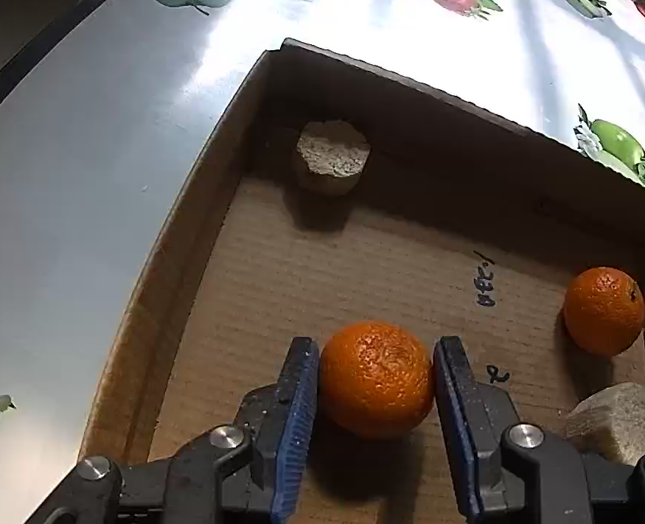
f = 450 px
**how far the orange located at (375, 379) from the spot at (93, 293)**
9.2 cm

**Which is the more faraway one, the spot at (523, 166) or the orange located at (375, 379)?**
the spot at (523, 166)

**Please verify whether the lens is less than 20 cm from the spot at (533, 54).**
no

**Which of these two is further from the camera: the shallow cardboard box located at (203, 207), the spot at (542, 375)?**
the spot at (542, 375)

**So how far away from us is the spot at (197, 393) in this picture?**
12.8 cm

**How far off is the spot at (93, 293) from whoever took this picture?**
13.3 cm

